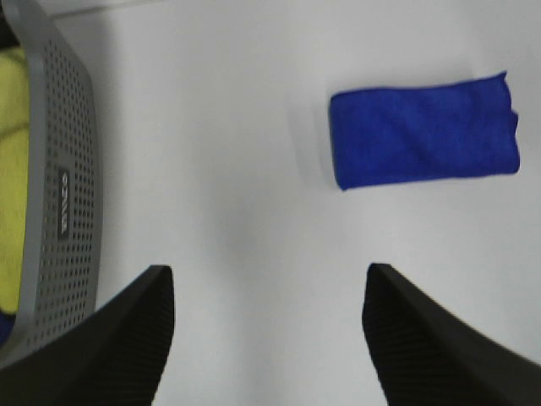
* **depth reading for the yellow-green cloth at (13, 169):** 30.6 centimetres
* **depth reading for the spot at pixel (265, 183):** 43.5 centimetres
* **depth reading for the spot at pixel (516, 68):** 46.9 centimetres
